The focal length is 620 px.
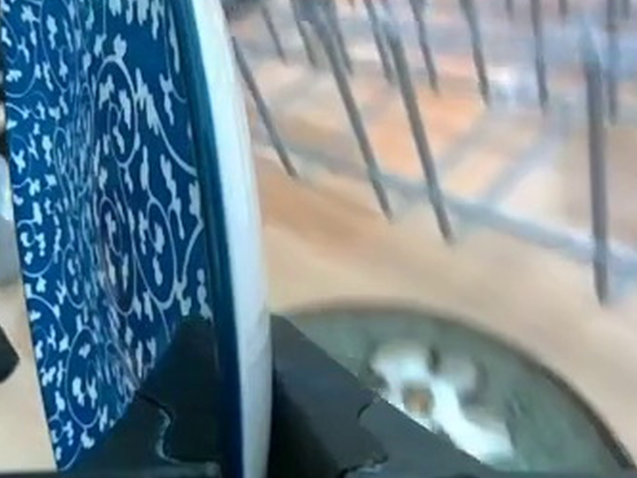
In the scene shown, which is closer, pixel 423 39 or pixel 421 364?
pixel 421 364

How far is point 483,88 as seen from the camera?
1.449 feet

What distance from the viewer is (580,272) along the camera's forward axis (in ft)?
1.044

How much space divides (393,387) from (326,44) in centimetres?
36.1

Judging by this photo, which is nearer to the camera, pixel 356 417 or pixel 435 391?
pixel 356 417

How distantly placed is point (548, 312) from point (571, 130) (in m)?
0.130

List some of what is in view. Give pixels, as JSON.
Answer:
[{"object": "blue patterned plate", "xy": [111, 186]}]

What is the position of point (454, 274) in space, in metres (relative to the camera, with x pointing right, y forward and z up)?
(0.068, 0.338, -0.018)

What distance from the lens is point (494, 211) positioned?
0.362 metres

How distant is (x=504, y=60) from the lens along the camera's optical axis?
456mm

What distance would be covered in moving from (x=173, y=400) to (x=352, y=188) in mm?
344

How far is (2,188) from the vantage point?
0.447 m

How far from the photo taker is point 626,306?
0.981 ft

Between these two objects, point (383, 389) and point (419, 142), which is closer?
point (383, 389)

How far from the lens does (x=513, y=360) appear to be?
267 mm

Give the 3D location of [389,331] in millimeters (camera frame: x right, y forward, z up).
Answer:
(31, 297, -43)

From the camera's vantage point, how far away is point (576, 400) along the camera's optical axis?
0.810 feet

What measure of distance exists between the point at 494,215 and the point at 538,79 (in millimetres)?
121
